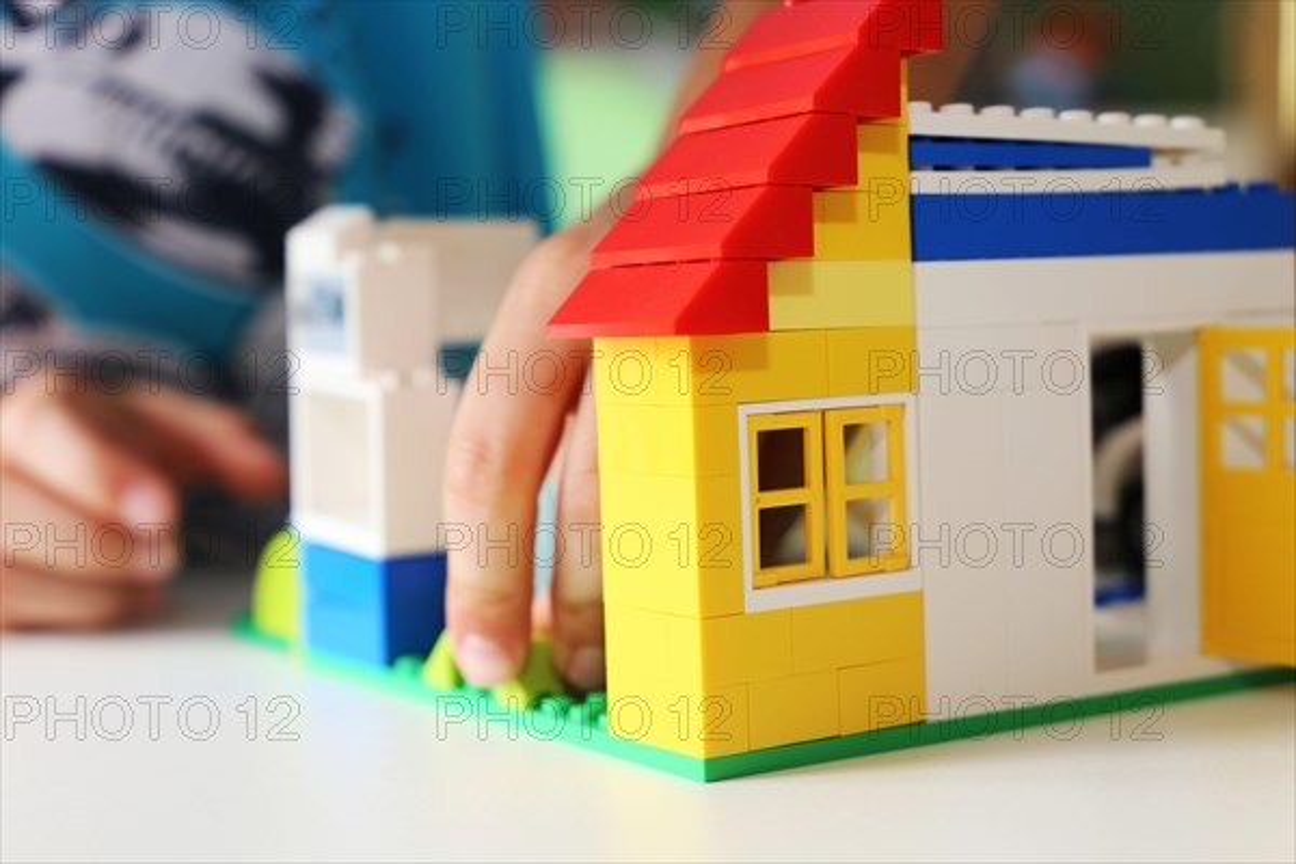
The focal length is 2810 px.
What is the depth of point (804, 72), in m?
0.389
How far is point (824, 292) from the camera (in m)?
0.387
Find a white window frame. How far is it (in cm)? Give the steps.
Location: (847, 582)
Edge pixels: (811, 605), (860, 396)
Size in the image = √((860 − 811)² + (605 − 396)²) = 215 px
Physical size ≈ 3.0 cm
Distance from the camera = focal length × physical size / size in the image = 2810 × 3.0 / 215 = 39.2 cm
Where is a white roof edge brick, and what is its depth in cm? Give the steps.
Location: (1065, 126)
Edge pixels: (910, 117), (1223, 137)
Size in the image = √((1223 − 910)² + (137 − 117)²) = 314 px
Physical size ≈ 4.6 cm
Distance from the camera = focal length × physical size / size in the image = 2810 × 4.6 / 314 = 41.2 cm
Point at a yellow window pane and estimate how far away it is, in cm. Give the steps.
Location: (787, 495)
Edge pixels: (785, 413), (787, 579)
Size in the image = √((787 − 785)² + (579 − 413)²) = 166 px
Physical size ≈ 2.4 cm
Distance from the camera = focal length × physical size / size in the image = 2810 × 2.4 / 166 = 40.6 cm
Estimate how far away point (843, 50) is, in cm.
38.7
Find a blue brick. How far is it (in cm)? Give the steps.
Location: (1022, 154)
Edge pixels: (910, 152), (1150, 158)
Size in the image = √((1150 − 910)² + (158 − 152)²) = 240 px
Physical size ≈ 3.5 cm
Distance from the camera = focal length × physical size / size in the image = 2810 × 3.5 / 240 = 41.0 cm
